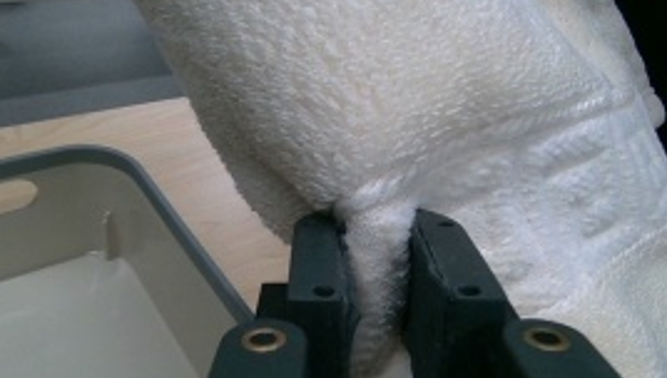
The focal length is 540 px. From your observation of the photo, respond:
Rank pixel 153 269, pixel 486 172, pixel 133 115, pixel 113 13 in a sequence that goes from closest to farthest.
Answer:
pixel 486 172 < pixel 153 269 < pixel 133 115 < pixel 113 13

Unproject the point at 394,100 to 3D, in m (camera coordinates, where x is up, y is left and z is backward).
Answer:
(0.016, -0.011, -0.100)

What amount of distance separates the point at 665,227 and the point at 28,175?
0.32 meters

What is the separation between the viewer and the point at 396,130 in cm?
10.0

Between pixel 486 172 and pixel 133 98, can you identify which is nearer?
pixel 486 172

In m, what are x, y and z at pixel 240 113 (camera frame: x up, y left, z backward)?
(0.013, 0.017, -0.097)

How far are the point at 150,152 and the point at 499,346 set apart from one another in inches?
17.99

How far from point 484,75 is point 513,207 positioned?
31 mm

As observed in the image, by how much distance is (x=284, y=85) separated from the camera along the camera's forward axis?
3.76 inches

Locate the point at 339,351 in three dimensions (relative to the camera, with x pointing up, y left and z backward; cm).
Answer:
(-2.3, -0.1, -7.6)

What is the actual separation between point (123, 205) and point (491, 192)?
0.28 meters

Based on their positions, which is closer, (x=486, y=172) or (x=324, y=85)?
(x=324, y=85)

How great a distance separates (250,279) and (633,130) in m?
0.28

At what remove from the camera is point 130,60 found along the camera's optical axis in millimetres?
1761

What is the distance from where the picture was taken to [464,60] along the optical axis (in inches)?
4.44

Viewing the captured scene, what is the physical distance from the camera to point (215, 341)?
28.7 centimetres

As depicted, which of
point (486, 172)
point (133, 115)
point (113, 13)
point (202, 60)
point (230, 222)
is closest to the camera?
point (202, 60)

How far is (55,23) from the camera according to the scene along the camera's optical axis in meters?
1.85

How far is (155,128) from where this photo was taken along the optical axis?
0.52 meters

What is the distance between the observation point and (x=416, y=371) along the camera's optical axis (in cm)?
9.0

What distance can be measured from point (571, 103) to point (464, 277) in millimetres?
76

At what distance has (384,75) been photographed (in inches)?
3.97
